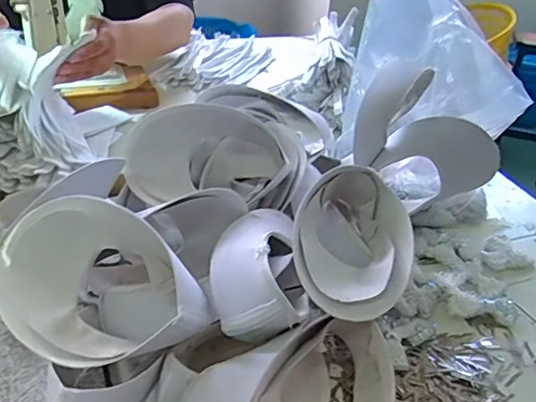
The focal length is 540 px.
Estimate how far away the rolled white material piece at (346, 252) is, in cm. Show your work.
Endpoints: (353, 165), (353, 321)
Actual size ≈ 13.9 cm
Size in pixels = 321 − 165 = 156 px
Depth = focal length × actual size ÷ size in pixels = 540 × 13.9 ÷ 156 = 48.1 cm
